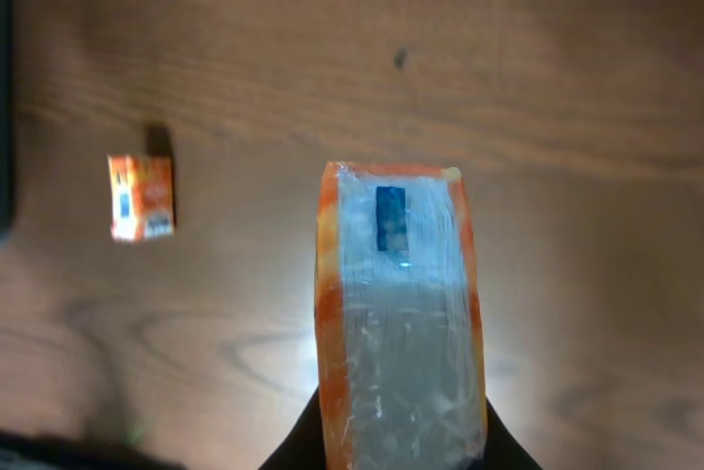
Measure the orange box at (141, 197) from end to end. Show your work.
Actual size ≈ 7.5 cm
Edge pixels: (140, 157), (143, 239)
Size in pixels = √((143 − 140)² + (239 − 157)²) = 82 px
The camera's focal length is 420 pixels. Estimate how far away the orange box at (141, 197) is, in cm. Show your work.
Depth = focal length × actual size ÷ size in pixels = 420 × 7.5 ÷ 82 = 38.4 cm
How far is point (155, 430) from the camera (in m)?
0.480
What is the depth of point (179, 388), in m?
0.464
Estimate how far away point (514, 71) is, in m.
0.352
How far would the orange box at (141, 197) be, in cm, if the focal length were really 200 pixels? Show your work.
Depth = focal length × actual size ÷ size in pixels = 200 × 7.5 ÷ 82 = 18.3 cm
